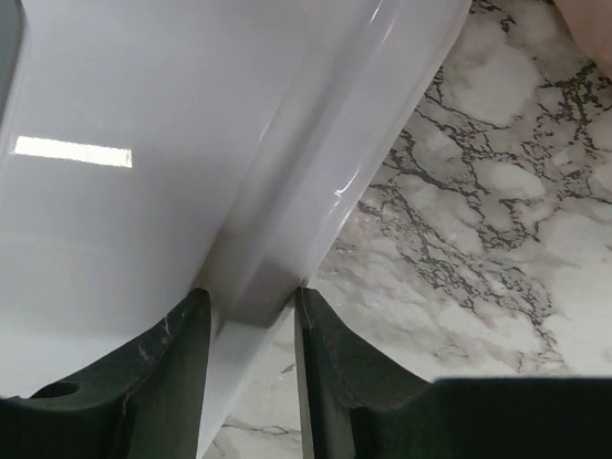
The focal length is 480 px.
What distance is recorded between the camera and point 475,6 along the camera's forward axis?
0.129m

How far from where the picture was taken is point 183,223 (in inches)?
5.44

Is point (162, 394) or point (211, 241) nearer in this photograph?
point (162, 394)

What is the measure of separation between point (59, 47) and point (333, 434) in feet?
0.331

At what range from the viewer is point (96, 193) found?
0.126m

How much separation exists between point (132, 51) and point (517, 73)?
0.104 metres

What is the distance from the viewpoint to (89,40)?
10.7cm

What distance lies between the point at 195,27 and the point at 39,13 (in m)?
0.034

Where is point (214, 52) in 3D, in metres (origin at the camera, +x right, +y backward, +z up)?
(-0.022, -0.115, 0.043)

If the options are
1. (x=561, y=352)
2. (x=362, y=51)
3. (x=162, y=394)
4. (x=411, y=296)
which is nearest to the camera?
(x=162, y=394)

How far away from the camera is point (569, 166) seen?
15.4 centimetres

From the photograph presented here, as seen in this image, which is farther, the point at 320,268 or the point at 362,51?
the point at 320,268

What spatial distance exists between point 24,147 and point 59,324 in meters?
0.062

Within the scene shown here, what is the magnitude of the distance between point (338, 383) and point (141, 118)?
0.082m

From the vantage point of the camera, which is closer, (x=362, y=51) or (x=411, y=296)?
(x=362, y=51)

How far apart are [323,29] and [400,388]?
3.43 inches

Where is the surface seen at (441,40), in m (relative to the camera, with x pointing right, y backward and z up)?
(0.035, -0.126, 0.049)

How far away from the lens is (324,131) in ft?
0.423

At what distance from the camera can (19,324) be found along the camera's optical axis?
145mm

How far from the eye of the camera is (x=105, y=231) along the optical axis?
134 millimetres

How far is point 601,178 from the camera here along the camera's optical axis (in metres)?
0.158

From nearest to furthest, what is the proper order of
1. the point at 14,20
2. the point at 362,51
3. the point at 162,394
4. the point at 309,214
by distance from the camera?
the point at 162,394
the point at 14,20
the point at 362,51
the point at 309,214

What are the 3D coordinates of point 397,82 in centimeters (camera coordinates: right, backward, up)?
(2.4, -12.8, 3.9)
